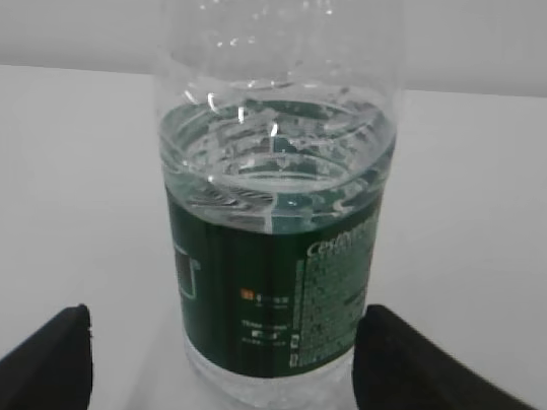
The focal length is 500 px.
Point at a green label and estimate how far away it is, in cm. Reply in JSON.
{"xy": [273, 303], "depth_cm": 12.6}
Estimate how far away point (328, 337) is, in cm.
13.9
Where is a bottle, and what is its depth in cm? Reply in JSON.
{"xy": [250, 212], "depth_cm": 11.3}
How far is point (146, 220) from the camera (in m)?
0.25
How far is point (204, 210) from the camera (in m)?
0.12
